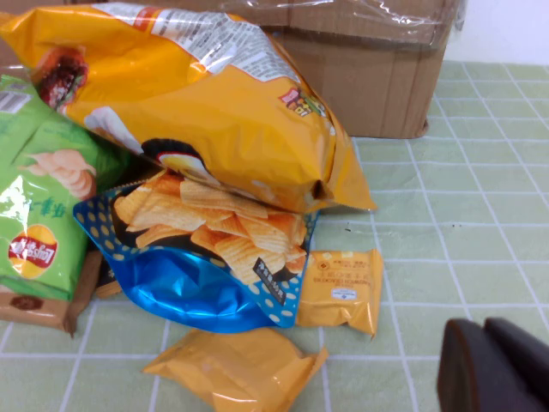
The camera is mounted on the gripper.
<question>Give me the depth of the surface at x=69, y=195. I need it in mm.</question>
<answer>The depth is 323 millimeters.</answer>
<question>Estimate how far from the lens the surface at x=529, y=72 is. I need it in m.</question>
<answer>It's 0.62 meters away.</answer>
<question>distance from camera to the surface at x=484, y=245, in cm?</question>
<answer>The camera is 39 centimeters from the surface at x=484, y=245.</answer>
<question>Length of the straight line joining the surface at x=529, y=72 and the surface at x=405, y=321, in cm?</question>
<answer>Roughly 43 centimeters in a straight line.</answer>
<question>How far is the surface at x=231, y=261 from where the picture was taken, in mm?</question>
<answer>It's about 273 millimeters away.</answer>
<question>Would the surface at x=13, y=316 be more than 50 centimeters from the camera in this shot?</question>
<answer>Nope</answer>
